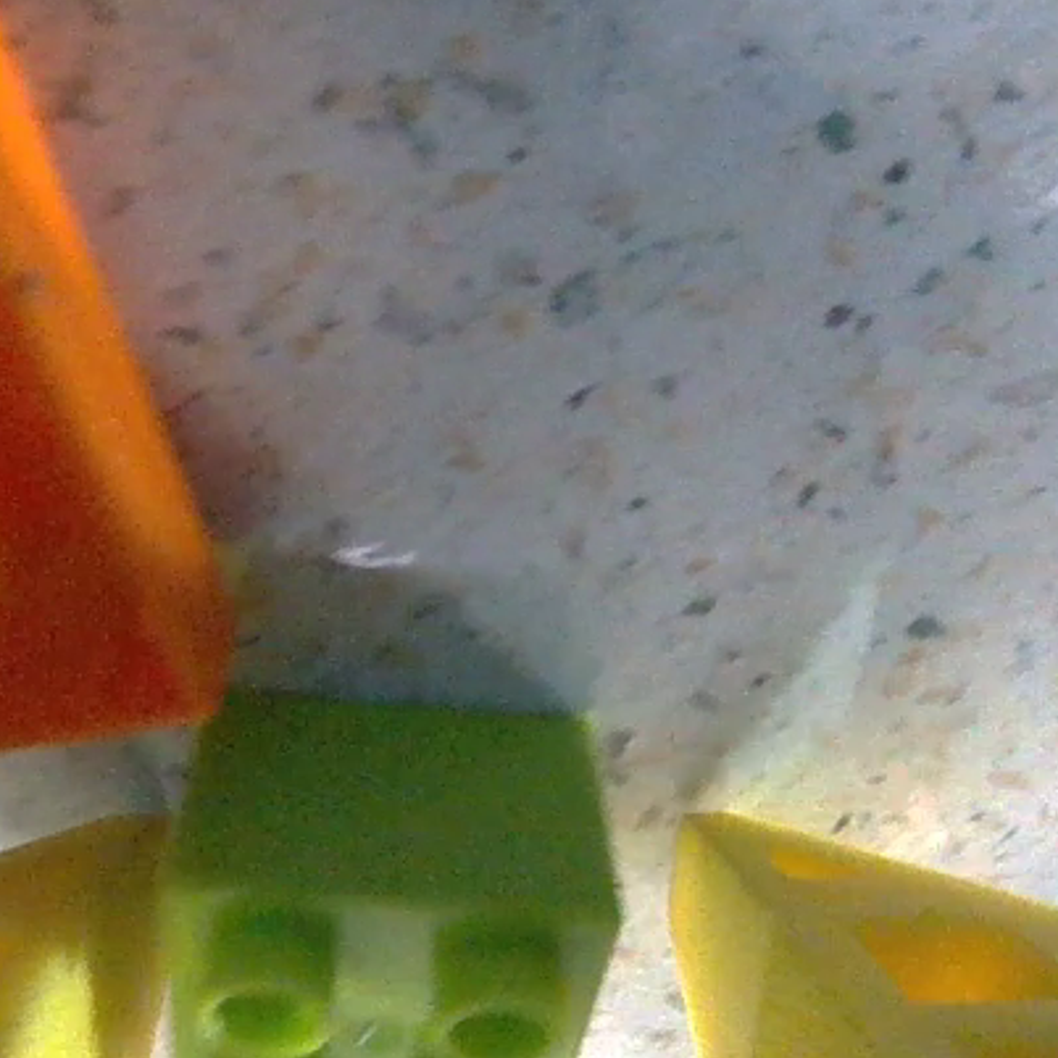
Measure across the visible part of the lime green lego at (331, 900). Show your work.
Physical size ≈ 3.1 cm
Opposite edges: (167, 900), (617, 900)
Apparent size = 617 - 167 = 450 px
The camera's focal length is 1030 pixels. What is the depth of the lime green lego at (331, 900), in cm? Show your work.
Depth = focal length * physical size / apparent size = 1030 * 3.1 / 450 = 7.1 cm
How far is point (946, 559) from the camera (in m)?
0.076
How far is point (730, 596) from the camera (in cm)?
7.8
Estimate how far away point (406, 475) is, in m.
0.073
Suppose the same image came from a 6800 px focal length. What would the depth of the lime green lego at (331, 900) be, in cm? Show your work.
Depth = focal length * physical size / apparent size = 6800 * 3.1 / 450 = 46.8 cm
